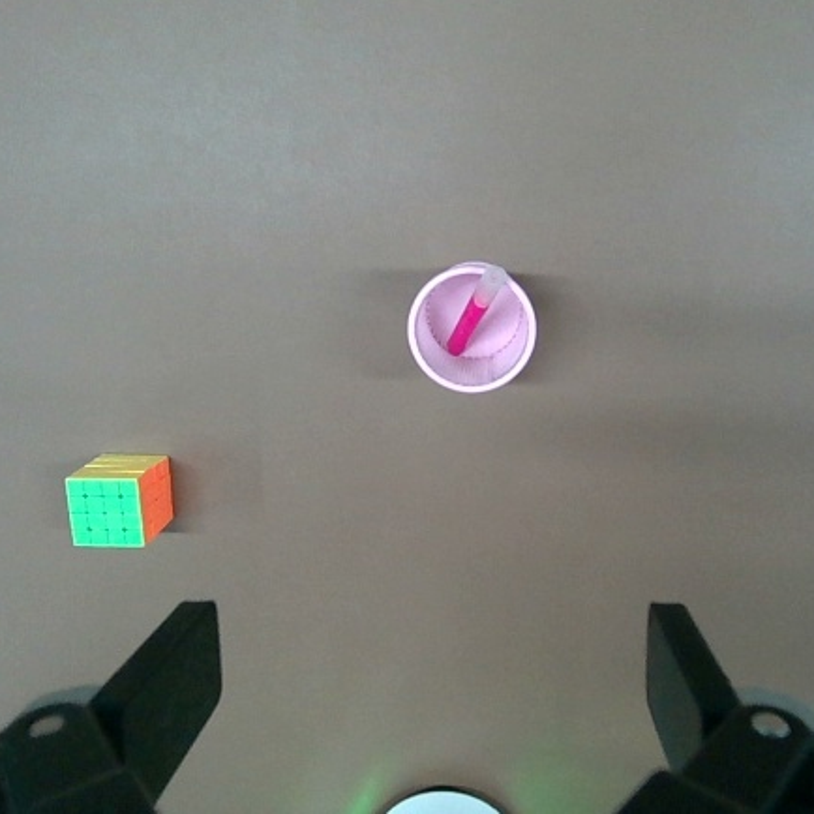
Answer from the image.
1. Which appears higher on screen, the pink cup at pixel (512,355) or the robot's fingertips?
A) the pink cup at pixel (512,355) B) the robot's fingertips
A) the pink cup at pixel (512,355)
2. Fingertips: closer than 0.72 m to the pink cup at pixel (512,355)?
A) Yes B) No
A) Yes
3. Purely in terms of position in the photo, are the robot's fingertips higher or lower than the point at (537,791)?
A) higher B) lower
A) higher
